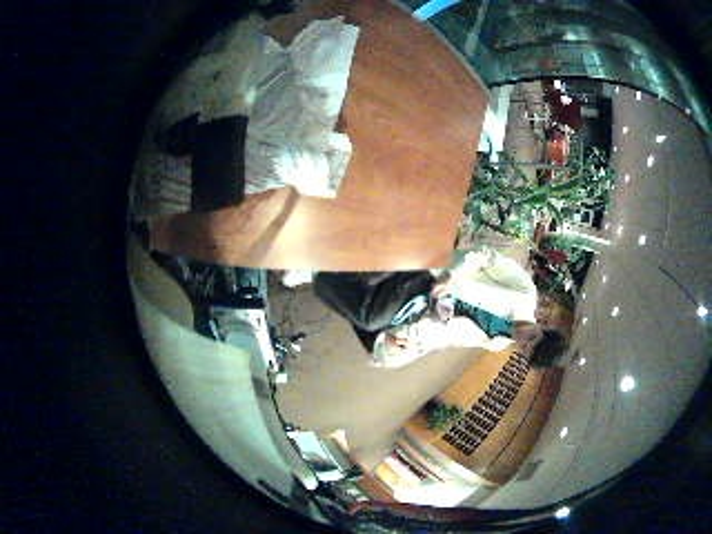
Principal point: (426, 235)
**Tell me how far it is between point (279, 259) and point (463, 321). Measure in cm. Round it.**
Around 83 centimeters.

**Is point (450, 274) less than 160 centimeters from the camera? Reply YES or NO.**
YES.

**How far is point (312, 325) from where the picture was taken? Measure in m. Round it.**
Around 0.95 meters.

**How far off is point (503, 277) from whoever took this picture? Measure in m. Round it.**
Around 0.81 meters.

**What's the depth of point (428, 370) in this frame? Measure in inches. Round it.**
Around 93 inches.

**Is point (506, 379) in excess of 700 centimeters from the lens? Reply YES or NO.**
NO.

